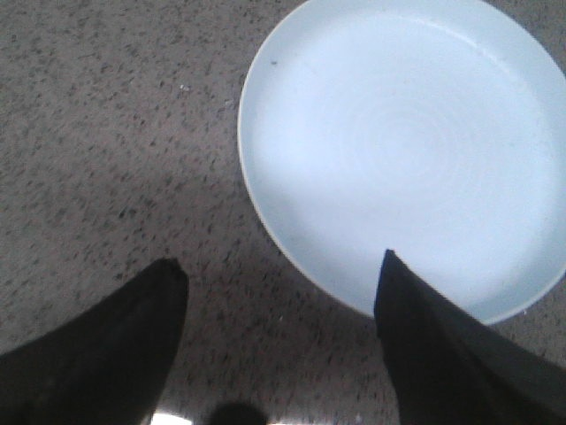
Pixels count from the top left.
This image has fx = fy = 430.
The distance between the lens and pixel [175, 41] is 24.7 centimetres.
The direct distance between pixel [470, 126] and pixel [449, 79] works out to 3.1 centimetres.
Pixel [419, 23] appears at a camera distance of 26.7 centimetres.
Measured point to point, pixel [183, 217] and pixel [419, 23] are 18.4 centimetres apart.
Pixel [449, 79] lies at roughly 25.8 centimetres from the camera.
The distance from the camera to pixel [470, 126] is 25.0 centimetres.
